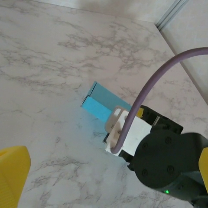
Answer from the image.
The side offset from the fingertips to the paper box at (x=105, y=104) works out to 24 mm to the left.
